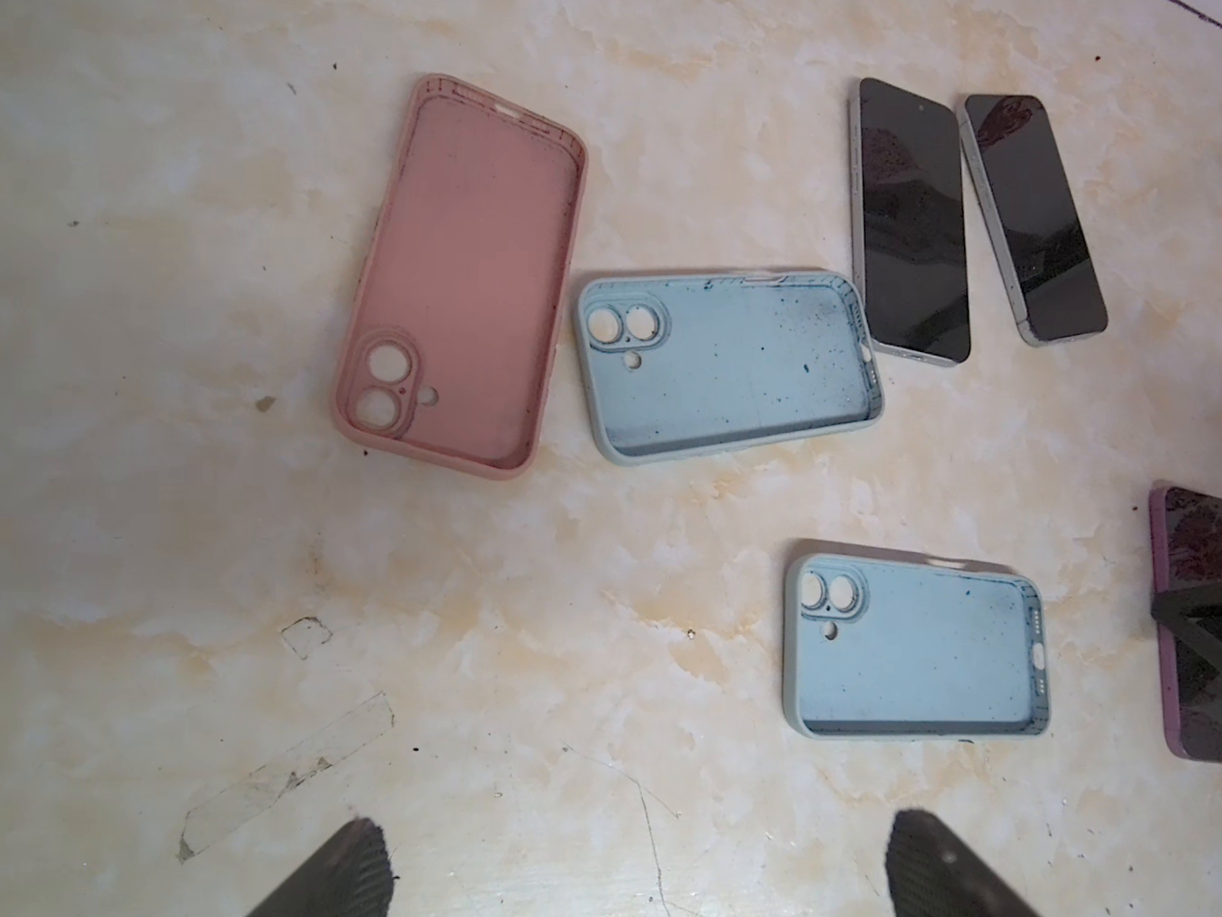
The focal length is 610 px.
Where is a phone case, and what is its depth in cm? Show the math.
Pixel: (452, 333)
Endpoints: (423, 459), (515, 106)
Size in pixels = sqrt((515 - 423)^2 + (459 - 106)^2) = 365 px
Real size ≈ 15.2 cm
Distance from the camera = focal length * real size / size in pixels = 610 * 15.2 / 365 = 25.4 cm
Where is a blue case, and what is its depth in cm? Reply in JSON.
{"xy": [925, 659], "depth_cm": 29.1}
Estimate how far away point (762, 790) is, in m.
0.253
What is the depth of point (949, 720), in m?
0.290
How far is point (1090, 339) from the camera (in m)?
0.375
